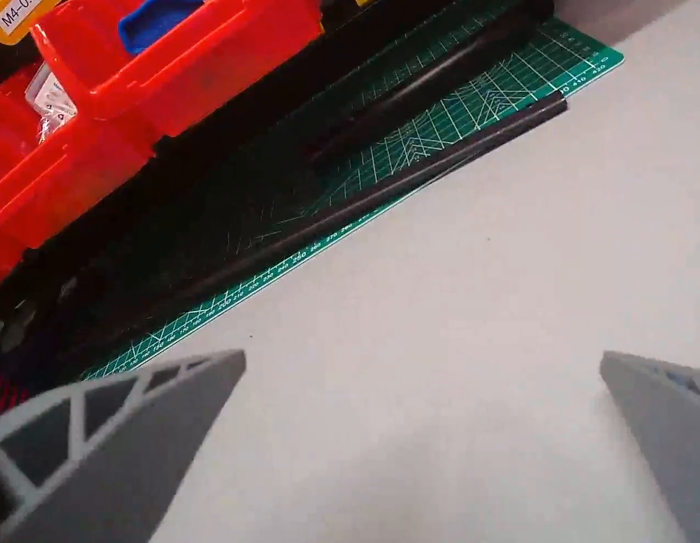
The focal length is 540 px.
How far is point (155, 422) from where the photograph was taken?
0.287ft

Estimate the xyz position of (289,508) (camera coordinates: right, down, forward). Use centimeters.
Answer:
(-1.9, 7.3, 16.9)

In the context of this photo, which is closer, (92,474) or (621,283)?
(92,474)

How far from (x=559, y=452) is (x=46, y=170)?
223 millimetres

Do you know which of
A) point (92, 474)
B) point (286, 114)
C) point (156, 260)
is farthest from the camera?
point (286, 114)

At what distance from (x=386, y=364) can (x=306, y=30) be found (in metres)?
0.14

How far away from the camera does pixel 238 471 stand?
0.20 meters

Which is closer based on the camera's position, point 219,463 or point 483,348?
point 483,348

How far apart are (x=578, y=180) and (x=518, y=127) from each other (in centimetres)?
5.3

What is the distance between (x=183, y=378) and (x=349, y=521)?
0.268 ft

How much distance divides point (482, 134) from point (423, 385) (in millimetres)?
123

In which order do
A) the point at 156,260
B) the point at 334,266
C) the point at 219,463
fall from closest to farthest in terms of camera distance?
the point at 219,463 → the point at 334,266 → the point at 156,260

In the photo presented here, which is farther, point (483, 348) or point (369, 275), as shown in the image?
point (369, 275)

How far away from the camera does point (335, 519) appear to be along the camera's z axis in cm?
15.5

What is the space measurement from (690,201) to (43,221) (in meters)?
0.27

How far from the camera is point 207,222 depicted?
1.321 ft

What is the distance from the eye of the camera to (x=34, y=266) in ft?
1.88

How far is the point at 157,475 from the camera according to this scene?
89 mm

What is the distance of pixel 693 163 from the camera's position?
15.2 cm

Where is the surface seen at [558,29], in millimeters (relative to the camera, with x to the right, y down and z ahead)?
(113, -132, 267)

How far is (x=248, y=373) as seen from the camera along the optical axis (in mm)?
234

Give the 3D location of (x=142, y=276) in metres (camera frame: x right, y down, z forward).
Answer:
(-0.153, 0.005, 0.402)

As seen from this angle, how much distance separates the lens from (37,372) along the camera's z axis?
1.168 ft
